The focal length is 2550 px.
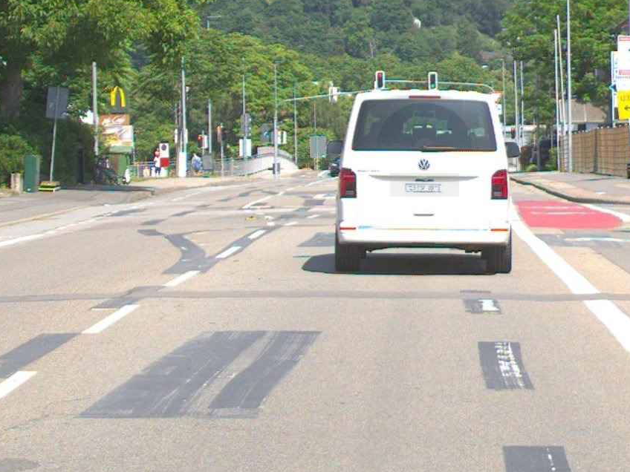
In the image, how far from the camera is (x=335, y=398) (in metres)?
14.8

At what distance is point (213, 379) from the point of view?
621 inches

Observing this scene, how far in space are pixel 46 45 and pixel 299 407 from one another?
6248 centimetres

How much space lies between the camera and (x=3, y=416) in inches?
545

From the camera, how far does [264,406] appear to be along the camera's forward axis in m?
14.3

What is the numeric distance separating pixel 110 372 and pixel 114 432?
9.60ft

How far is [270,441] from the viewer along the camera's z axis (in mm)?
12855

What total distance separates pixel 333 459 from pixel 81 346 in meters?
5.81

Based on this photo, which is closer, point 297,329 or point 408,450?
point 408,450

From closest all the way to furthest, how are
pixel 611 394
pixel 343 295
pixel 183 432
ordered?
pixel 183 432, pixel 611 394, pixel 343 295

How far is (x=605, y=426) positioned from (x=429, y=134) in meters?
12.8

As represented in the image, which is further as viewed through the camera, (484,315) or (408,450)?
(484,315)

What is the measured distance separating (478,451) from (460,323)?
750 cm

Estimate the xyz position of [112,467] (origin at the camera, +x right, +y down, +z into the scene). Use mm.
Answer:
(-931, 1064, 11854)

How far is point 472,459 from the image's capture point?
39.8 feet

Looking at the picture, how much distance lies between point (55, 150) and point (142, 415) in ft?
201

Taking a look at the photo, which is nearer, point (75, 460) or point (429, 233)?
point (75, 460)

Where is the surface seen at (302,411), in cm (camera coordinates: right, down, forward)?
(-7, 96, 1405)

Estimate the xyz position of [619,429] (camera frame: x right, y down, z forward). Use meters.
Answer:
(1.59, 1.01, 13.31)

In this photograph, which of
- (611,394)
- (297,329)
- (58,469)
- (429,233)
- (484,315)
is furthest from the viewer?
(429,233)

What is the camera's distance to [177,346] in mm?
18109

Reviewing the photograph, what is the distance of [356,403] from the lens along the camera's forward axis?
14480 mm

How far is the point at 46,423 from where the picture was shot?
44.7 feet
